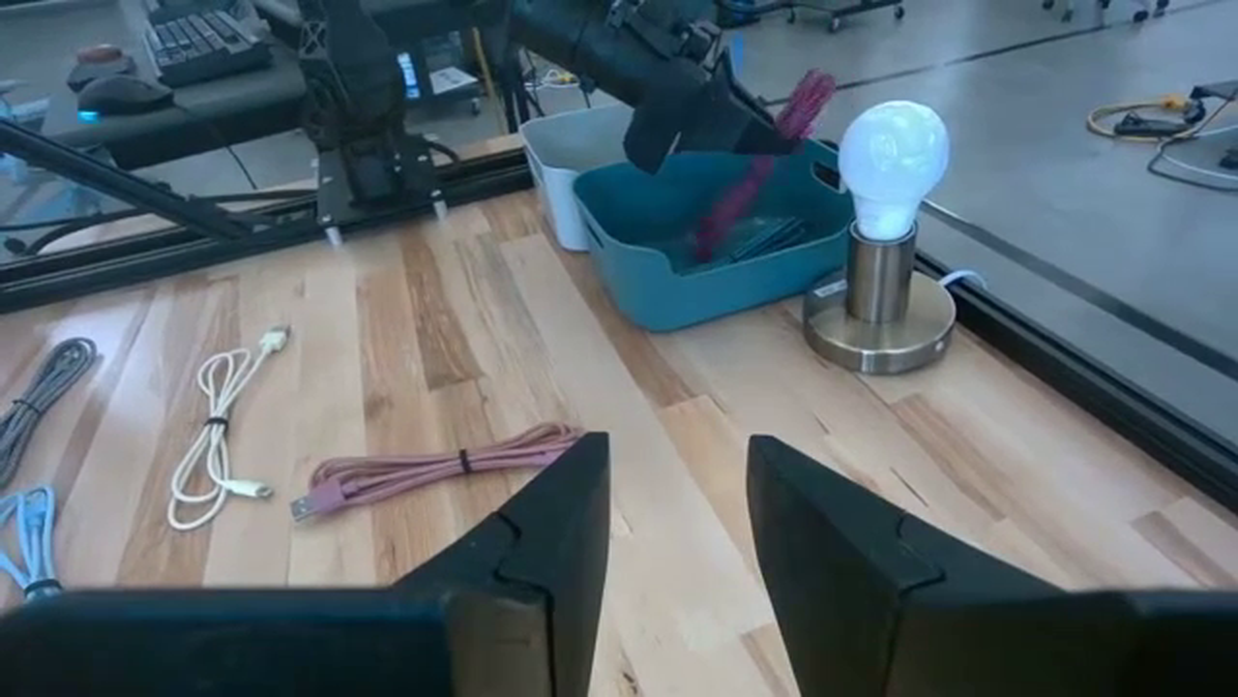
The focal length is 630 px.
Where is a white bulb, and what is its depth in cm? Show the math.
Pixel: (896, 142)
Endpoints: (894, 101), (894, 239)
Size in the image = 239 - 101 = 138 px
Actual size ≈ 7.7 cm
Distance = focal length · actual size / size in the image = 630 · 7.7 / 138 = 35.2 cm
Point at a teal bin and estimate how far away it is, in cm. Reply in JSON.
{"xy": [643, 210], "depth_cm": 52.8}
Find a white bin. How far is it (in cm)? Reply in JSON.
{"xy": [573, 142], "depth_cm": 61.9}
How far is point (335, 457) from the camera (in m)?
0.388
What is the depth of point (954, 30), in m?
4.040
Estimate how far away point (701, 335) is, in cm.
44.9
